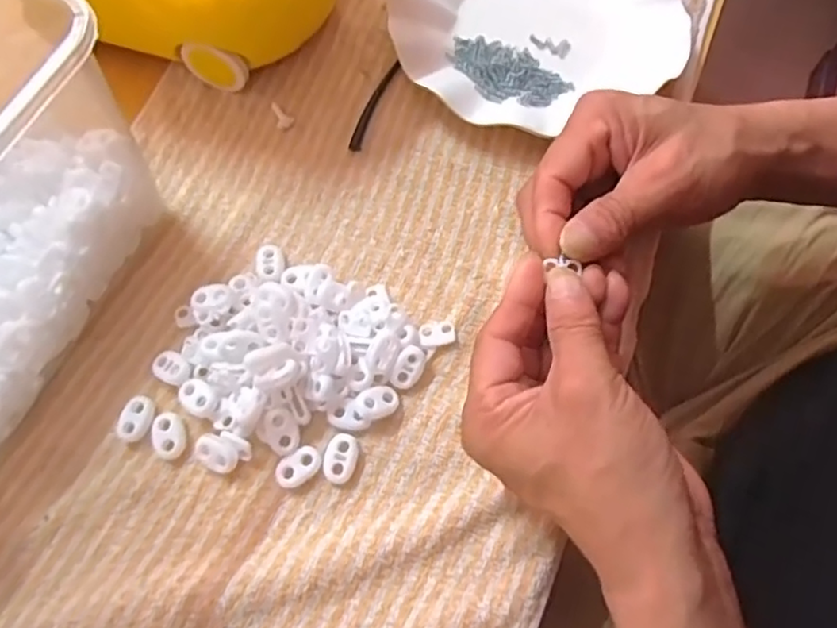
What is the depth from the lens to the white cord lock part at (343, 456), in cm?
30.7
